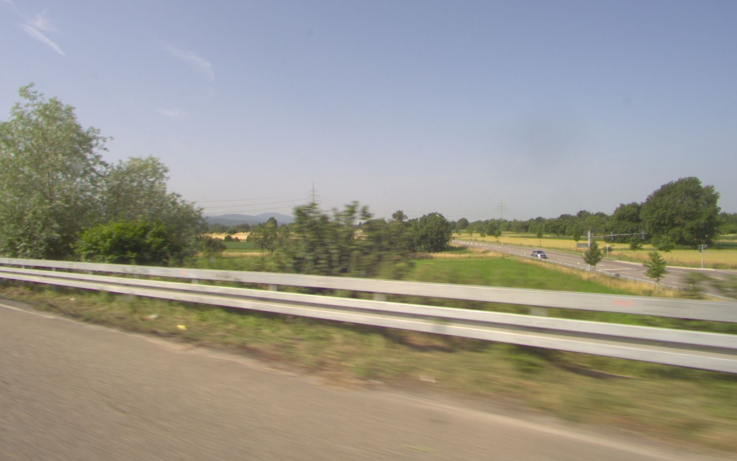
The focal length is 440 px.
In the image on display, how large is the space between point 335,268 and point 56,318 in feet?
18.5

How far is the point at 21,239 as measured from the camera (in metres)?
16.8

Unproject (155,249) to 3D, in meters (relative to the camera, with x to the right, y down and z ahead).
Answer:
(-8.03, 0.67, 16.17)

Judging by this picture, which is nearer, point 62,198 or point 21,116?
point 21,116

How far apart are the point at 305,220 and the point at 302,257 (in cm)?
86

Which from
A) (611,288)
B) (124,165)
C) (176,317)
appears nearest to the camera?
(176,317)

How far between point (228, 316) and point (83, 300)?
4.86 m

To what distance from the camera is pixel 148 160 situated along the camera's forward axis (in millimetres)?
18937

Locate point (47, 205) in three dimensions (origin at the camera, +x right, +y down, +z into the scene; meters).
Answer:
(-11.39, -0.84, 15.01)

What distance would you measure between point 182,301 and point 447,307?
485cm

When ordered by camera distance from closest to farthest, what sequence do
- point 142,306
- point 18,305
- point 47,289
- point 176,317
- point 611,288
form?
point 176,317
point 142,306
point 18,305
point 47,289
point 611,288

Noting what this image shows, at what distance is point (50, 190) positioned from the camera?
55.2 feet

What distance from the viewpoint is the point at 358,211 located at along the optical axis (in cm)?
1045

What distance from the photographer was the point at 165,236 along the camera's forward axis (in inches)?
701

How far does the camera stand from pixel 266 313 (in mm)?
6855

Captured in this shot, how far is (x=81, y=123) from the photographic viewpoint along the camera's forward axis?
57.1 feet

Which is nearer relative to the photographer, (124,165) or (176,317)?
(176,317)

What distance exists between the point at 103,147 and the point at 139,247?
5053 millimetres

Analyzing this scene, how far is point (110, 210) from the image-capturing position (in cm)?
1925

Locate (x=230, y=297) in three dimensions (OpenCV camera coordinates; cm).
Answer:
(-228, 107, 713)

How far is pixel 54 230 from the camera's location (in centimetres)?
1616

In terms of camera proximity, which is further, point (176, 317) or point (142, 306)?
point (142, 306)

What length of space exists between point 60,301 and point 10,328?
8.49 ft
